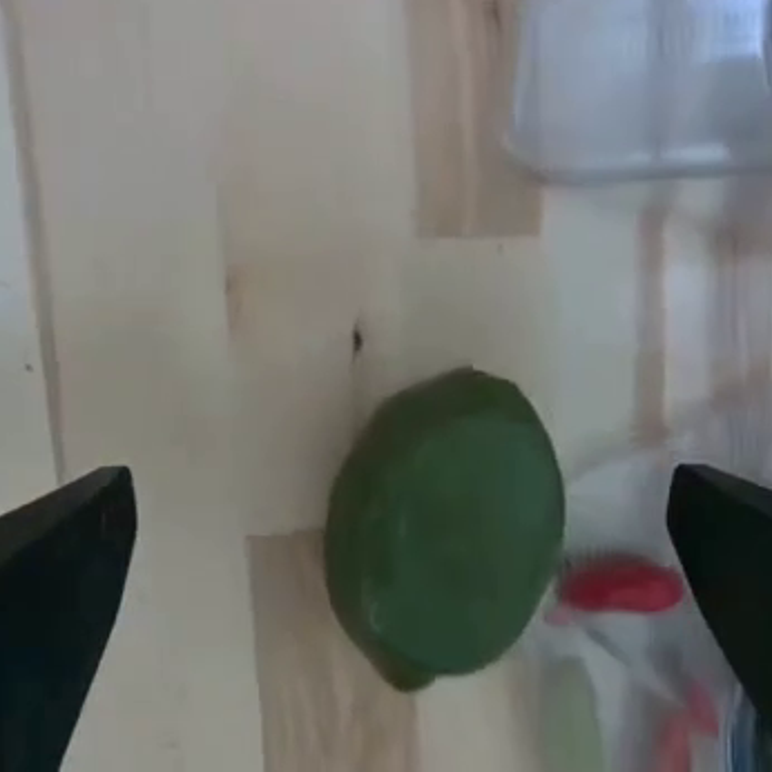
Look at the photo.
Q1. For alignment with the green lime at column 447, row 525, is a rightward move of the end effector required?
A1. yes

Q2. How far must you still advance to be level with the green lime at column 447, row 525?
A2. Ignoring sideways offset, the green lime at column 447, row 525 is ahead of the fingertips along the tool axis by 43 mm.

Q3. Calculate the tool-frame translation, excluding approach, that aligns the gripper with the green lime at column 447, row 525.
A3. Aligning the claw with the green lime at column 447, row 525 in the end effector's frame takes 14 mm right and 30 mm down.

